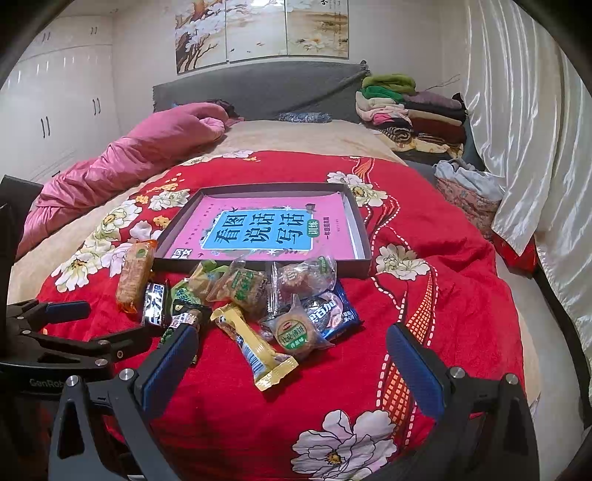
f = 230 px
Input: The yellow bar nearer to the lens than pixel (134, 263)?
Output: yep
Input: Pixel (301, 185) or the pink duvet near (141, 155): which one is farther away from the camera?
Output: pink duvet near (141, 155)
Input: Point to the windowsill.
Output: windowsill not visible
